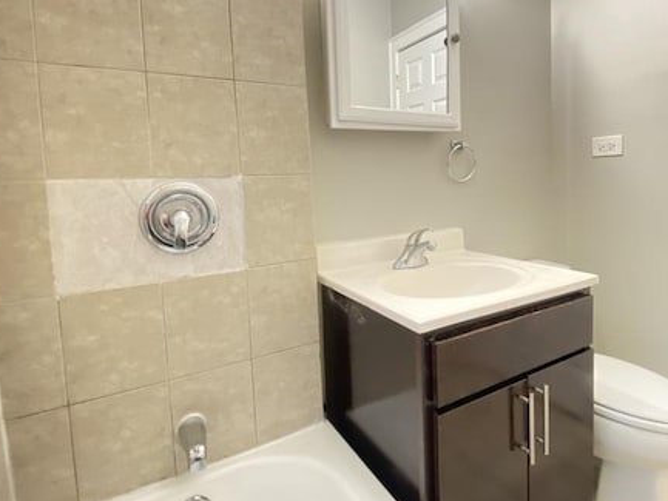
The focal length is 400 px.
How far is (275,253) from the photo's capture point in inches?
45.2

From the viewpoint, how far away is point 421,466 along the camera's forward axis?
921 millimetres

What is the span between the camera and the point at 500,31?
1.50m

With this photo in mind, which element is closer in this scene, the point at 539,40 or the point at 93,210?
the point at 93,210

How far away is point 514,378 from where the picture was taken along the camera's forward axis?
97 centimetres

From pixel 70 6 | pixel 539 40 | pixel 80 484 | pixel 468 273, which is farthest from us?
pixel 539 40

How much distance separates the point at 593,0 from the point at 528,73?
1.17ft

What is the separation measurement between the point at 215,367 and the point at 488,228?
113 cm

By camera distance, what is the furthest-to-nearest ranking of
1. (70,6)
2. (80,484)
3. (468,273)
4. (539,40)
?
(539,40) → (468,273) → (80,484) → (70,6)

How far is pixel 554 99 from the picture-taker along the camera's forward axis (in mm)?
1669

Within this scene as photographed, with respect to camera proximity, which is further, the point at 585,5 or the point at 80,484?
the point at 585,5

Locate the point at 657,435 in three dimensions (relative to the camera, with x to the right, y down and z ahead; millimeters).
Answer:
(891, 502, 1084)

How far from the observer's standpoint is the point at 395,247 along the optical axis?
1420mm

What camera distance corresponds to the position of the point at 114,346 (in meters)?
1.02

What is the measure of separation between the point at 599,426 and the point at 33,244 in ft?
5.07

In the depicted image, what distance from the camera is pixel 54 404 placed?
38.9 inches

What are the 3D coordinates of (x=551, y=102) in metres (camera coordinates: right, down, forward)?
(0.98, -0.67, 1.68)

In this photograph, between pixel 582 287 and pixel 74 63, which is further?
pixel 582 287

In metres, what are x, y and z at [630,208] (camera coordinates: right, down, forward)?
(1.15, -0.16, 1.46)

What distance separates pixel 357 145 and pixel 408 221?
0.33 m

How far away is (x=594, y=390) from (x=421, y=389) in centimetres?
73

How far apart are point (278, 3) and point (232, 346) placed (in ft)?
3.03

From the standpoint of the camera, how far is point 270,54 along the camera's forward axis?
106 cm
